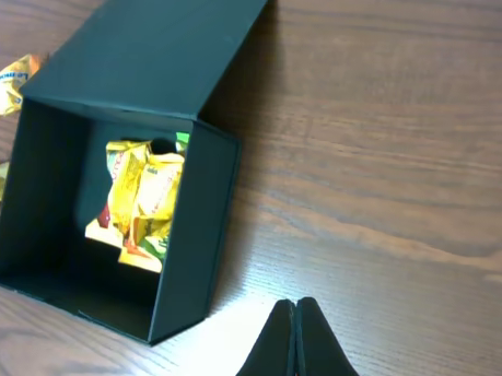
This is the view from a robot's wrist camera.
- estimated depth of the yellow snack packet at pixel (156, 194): 0.33 m
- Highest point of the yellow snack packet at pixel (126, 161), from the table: 0.04 m
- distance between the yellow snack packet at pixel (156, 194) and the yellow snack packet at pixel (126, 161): 0.06 m
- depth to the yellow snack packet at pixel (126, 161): 0.35 m
